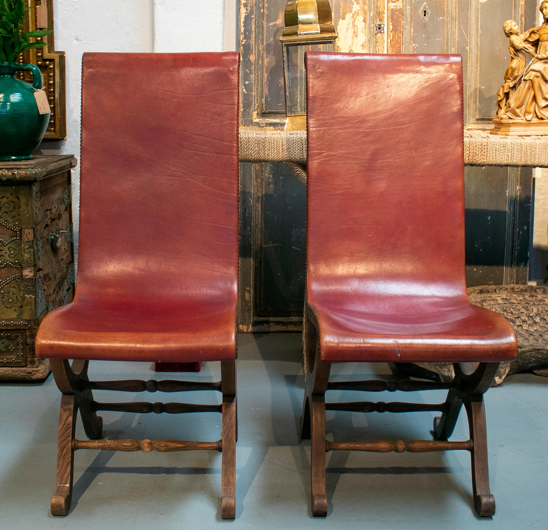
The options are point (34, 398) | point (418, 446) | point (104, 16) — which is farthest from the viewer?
point (104, 16)

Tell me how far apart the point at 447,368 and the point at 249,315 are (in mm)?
988

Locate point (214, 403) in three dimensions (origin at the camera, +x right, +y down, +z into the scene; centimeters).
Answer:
(-21, 48, 214)

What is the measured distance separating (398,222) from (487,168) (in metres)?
1.30

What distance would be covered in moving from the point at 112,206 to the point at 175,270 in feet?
0.87

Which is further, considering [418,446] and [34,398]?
[34,398]

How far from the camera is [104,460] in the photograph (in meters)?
1.76

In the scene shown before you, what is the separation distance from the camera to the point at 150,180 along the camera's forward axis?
1835mm

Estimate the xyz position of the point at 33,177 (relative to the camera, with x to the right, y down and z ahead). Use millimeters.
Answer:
(-839, -306, 2168)

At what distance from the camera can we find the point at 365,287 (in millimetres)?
1808

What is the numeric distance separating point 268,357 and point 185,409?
96 cm

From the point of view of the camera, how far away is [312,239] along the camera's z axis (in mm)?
1806

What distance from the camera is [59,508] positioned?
150cm

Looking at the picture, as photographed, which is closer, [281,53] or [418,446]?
[418,446]

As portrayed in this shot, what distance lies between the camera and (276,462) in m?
1.77

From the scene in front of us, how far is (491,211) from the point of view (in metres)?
2.97

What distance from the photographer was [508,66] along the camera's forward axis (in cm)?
255

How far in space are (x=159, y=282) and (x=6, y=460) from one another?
0.66 meters

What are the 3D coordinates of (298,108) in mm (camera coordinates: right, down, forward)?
(90, -568, 2279)

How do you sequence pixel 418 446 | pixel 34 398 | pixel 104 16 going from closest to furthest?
1. pixel 418 446
2. pixel 34 398
3. pixel 104 16

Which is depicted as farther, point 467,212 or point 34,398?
point 467,212

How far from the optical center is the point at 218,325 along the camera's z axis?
1.48 m

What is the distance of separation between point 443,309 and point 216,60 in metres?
0.97
